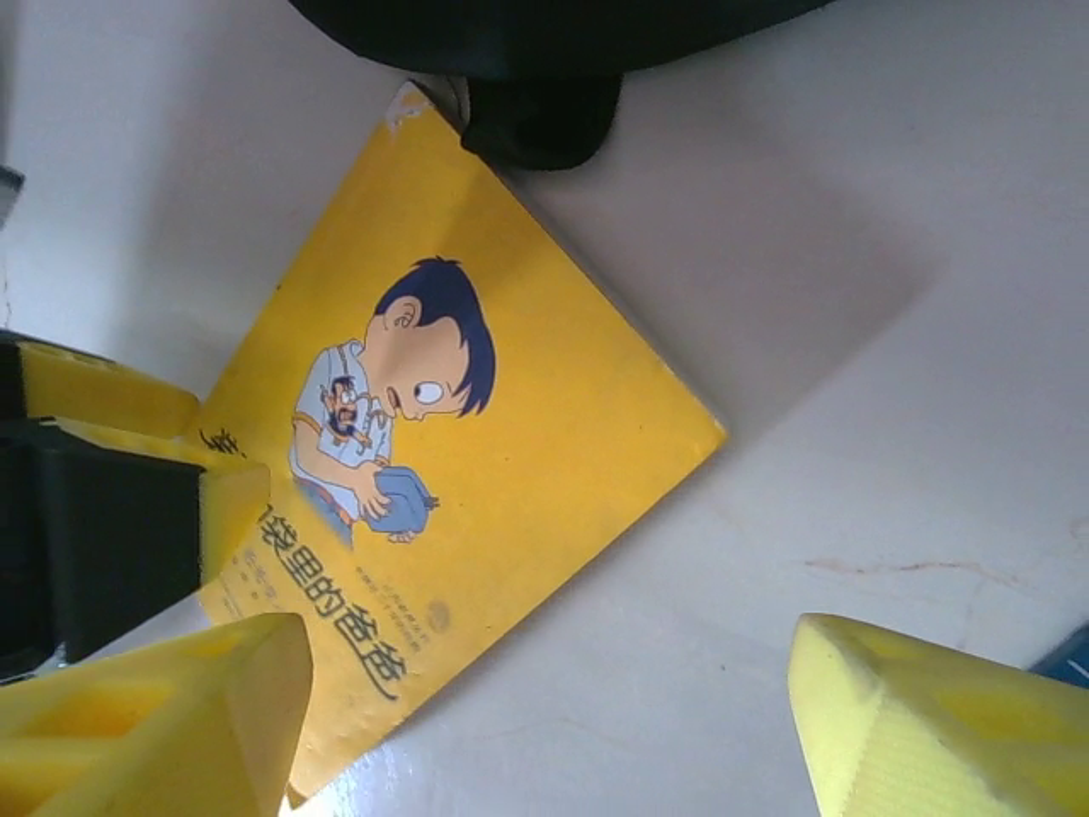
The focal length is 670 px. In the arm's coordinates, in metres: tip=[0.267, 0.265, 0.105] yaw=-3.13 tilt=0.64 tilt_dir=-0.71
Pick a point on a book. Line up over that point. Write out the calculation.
Book: pixel (463, 424)
Spot straight below the gripper: (723, 519)
Offset right in the picture: about -0.078 m
Offset up in the picture: about 0.022 m
Picture right, in the arm's axes = (cos(yaw), sin(yaw)) = (cos(-3.13), sin(-3.13)) = (-1.000, -0.012)
Picture up, in the arm's axes = (-sin(yaw), cos(yaw)) = (0.012, -1.000)
Move = offset right * picture right + offset up * picture up = -0.078 * (-1.000, -0.012) + 0.022 * (0.012, -1.000) = (0.078, -0.021) m
Target = tip + move = (0.267, 0.265) + (0.078, -0.021) = (0.345, 0.244) m
Length of the move = sqrt(0.078^2 + (-0.021)^2) = 0.081 m
Lined up to begin with (within 0.02 m)? 0.081 >= 0.02, so no
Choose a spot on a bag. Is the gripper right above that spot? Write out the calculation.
Bag: pixel (541, 67)
Spot straight below the gripper: (723, 519)
Offset right in the picture: about -0.044 m
Offset up in the picture: about 0.118 m
Picture right, in the arm's axes = (cos(yaw), sin(yaw)) = (cos(-3.13), sin(-3.13)) = (-1.000, -0.012)
Picture up, in the arm's axes = (-sin(yaw), cos(yaw)) = (0.012, -1.000)
Move = offset right * picture right + offset up * picture up = -0.044 * (-1.000, -0.012) + 0.118 * (0.012, -1.000) = (0.045, -0.117) m
Target = tip + move = (0.267, 0.265) + (0.045, -0.117) = (0.312, 0.148) m
Length of the move = sqrt(0.045^2 + (-0.117)^2) = 0.125 m
Lined up (within 0.02 m)? 0.125 >= 0.02, so no
